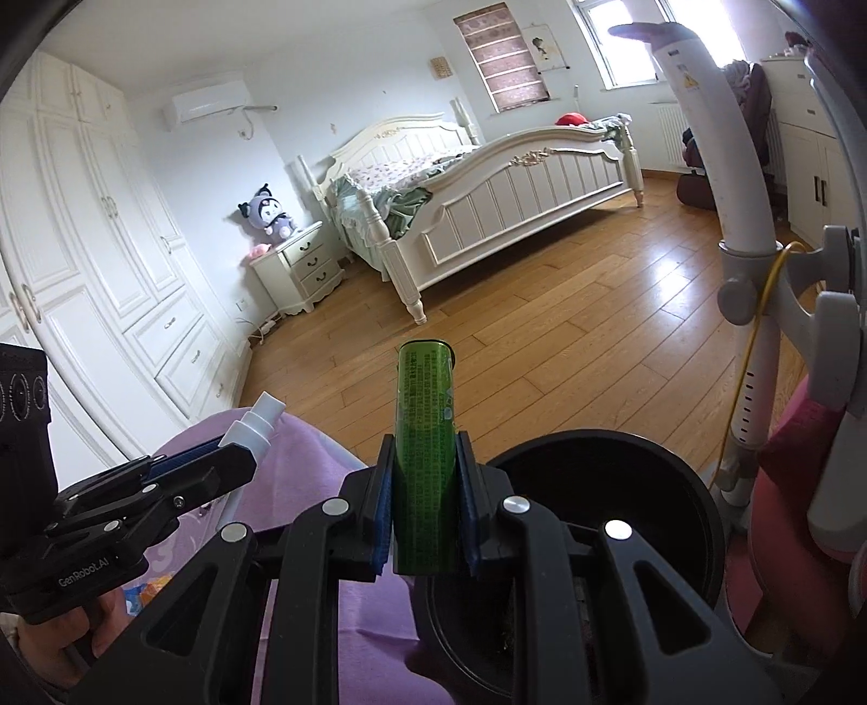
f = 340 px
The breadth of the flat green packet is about 0.019 m.
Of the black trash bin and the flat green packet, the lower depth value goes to the flat green packet.
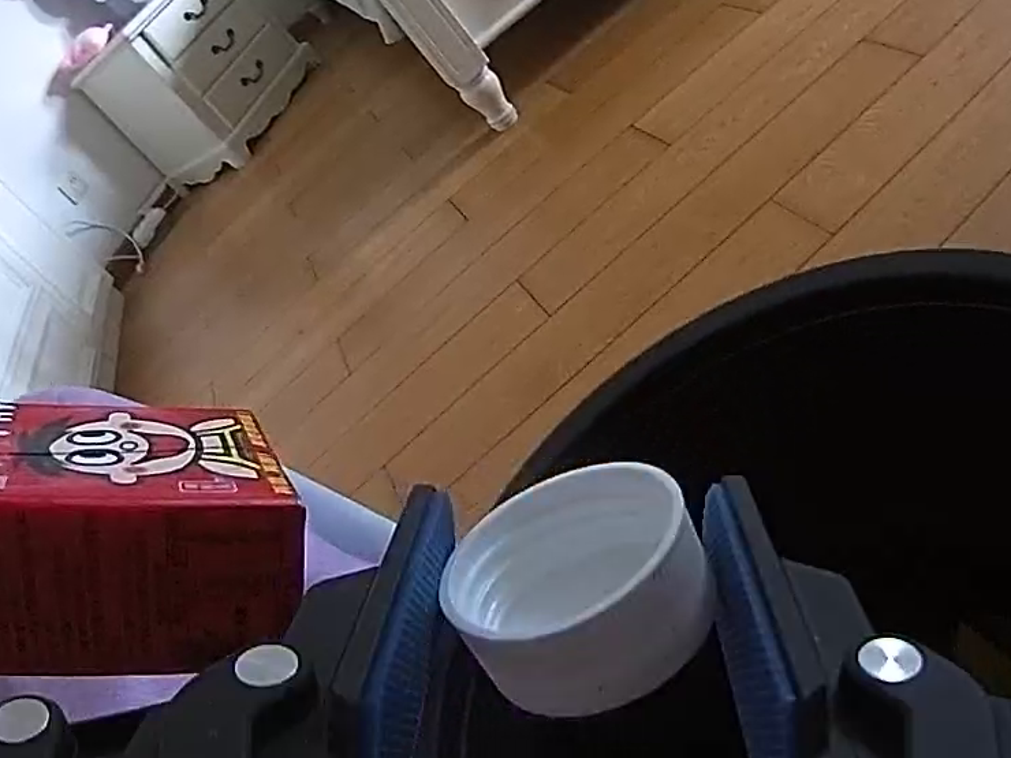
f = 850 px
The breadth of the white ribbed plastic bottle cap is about 0.032 m.
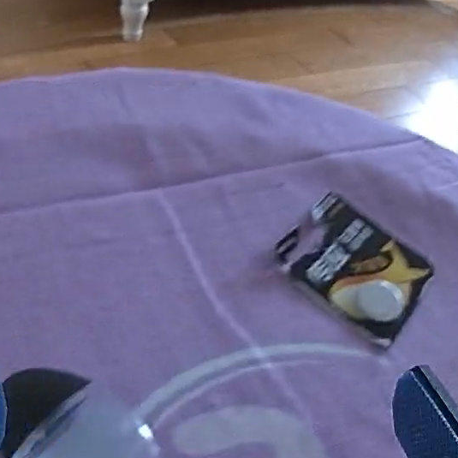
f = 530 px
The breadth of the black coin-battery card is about 0.064 m.
